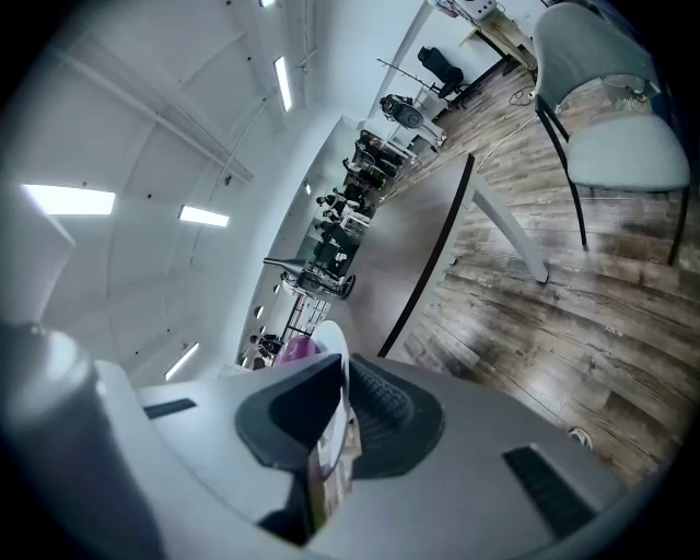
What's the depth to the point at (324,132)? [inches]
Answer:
142.0
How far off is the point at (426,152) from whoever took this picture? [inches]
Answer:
106.7
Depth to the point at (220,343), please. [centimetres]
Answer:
420.4
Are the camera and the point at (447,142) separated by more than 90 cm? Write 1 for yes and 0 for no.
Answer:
1
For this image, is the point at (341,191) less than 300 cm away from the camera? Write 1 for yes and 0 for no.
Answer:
0
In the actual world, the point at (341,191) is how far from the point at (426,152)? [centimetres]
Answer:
266.5
